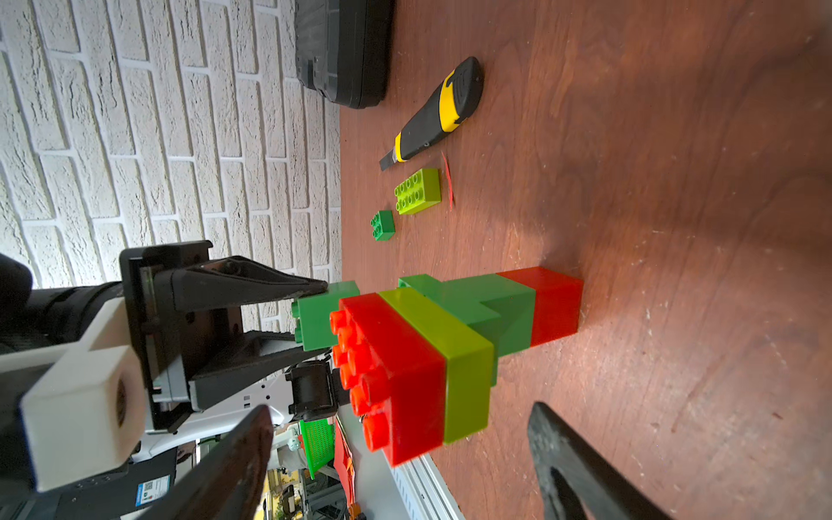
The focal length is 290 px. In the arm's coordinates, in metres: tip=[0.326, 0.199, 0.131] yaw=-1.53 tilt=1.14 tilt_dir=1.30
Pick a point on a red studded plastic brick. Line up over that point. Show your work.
Red studded plastic brick: pixel (388, 362)
Going straight down, the gripper lands at: (621, 342)
Gap right in the image ≈ 0.000 m
Gap up in the image ≈ 0.021 m (measured in the arm's xy plane; from this camera angle, the point appears below the landing spot)
Image right, in the arm's axes = (cos(yaw), sin(yaw)) = (cos(-1.53), sin(-1.53)) = (0.041, -0.999)
Image up, in the arm's axes = (-sin(yaw), cos(yaw)) = (0.999, 0.041)
Move = gap right × image right + gap up × image up = 0.000 × (0.041, -0.999) + 0.021 × (0.999, 0.041) = (0.021, 0.001) m
Goal = tip + move = (0.326, 0.199) + (0.021, 0.001) = (0.347, 0.200) m
Distance to move = √(0.021² + 0.001²) = 0.021 m
Lined up to begin with (within 0.02 m)? 0.021 ≥ 0.02, so no
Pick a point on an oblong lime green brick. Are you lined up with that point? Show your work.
Oblong lime green brick: pixel (466, 349)
Going straight down, the gripper lands at: (621, 342)
Gap right in the image ≈ 0.005 m (measured in the arm's xy plane; from this camera angle, the point appears left of the landing spot)
Gap up in the image ≈ 0.022 m (measured in the arm's xy plane; from this camera angle, the point appears below the landing spot)
Image right, in the arm's axes = (cos(yaw), sin(yaw)) = (cos(-1.53), sin(-1.53)) = (0.041, -0.999)
Image up, in the arm's axes = (-sin(yaw), cos(yaw)) = (0.999, 0.041)
Move = gap right × image right + gap up × image up = 0.005 × (0.041, -0.999) + 0.022 × (0.999, 0.041) = (0.022, -0.004) m
Goal = tip + move = (0.326, 0.199) + (0.022, -0.004) = (0.348, 0.195) m
Distance to move = √(0.022² + (-0.004)²) = 0.022 m
Lined up (within 0.02 m)? 0.022 ≥ 0.02, so no
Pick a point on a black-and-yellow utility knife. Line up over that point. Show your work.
Black-and-yellow utility knife: pixel (452, 103)
Going straight down, the gripper lands at: (621, 342)
Gap right in the image ≈ -0.131 m
Gap up in the image ≈ 0.135 m
Image right, in the arm's axes = (cos(yaw), sin(yaw)) = (cos(-1.53), sin(-1.53)) = (0.041, -0.999)
Image up, in the arm's axes = (-sin(yaw), cos(yaw)) = (0.999, 0.041)
Move = gap right × image right + gap up × image up = -0.131 × (0.041, -0.999) + 0.135 × (0.999, 0.041) = (0.129, 0.136) m
Goal = tip + move = (0.326, 0.199) + (0.129, 0.136) = (0.455, 0.335) m
Distance to move = √(0.129² + 0.136²) = 0.187 m
Lined up to begin with (within 0.02 m)? 0.187 ≥ 0.02, so no
